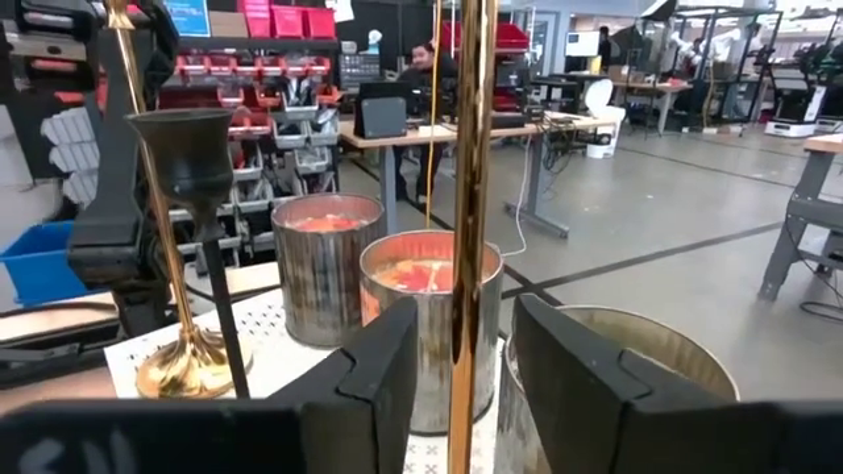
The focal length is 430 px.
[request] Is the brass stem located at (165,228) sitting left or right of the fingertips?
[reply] left
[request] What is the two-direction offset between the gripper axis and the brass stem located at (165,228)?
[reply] 15.2 centimetres to the left, 2.0 centimetres down
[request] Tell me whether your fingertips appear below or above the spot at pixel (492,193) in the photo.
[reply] below
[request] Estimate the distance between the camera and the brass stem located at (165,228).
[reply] 23.2 centimetres
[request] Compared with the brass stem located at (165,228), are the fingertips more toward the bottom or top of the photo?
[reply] bottom
